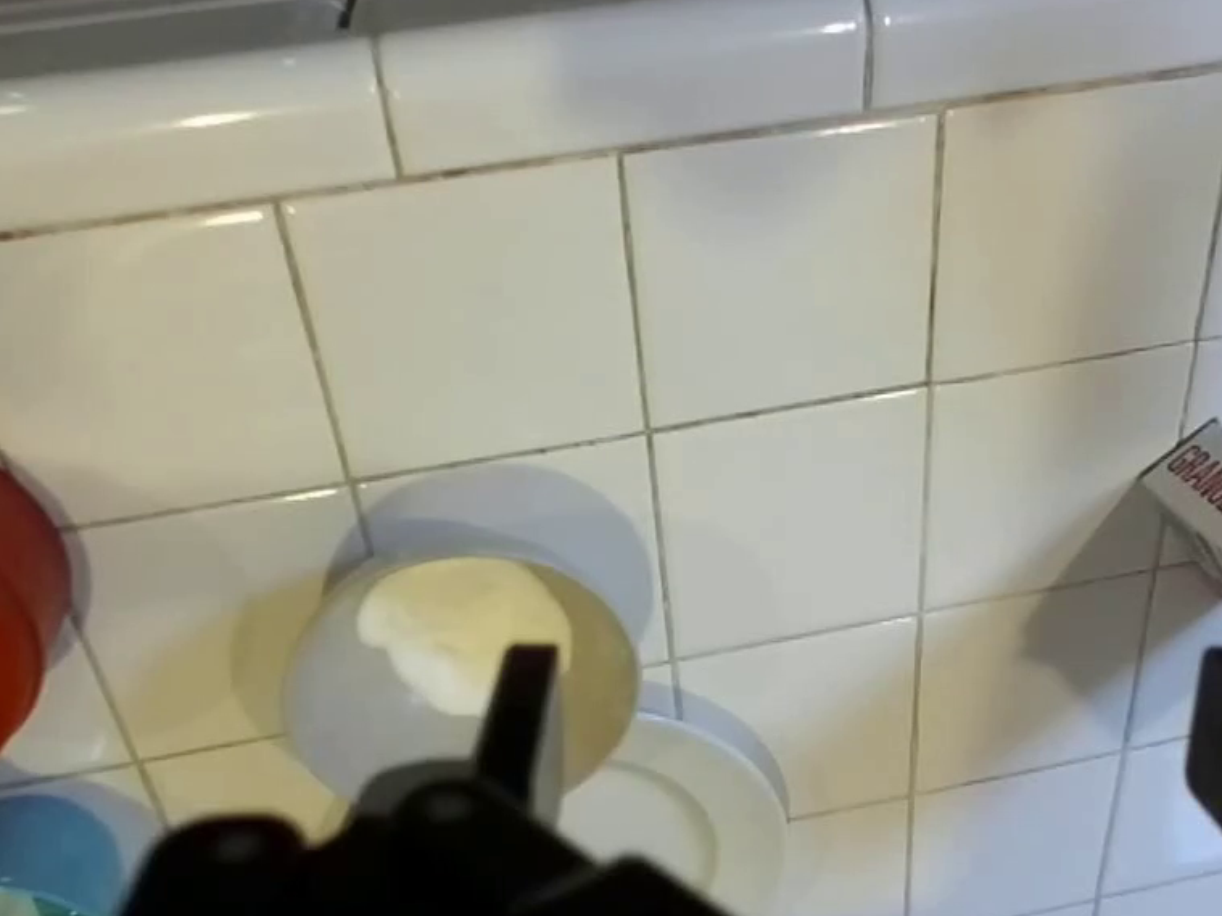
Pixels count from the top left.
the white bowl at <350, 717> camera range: 44.6 centimetres
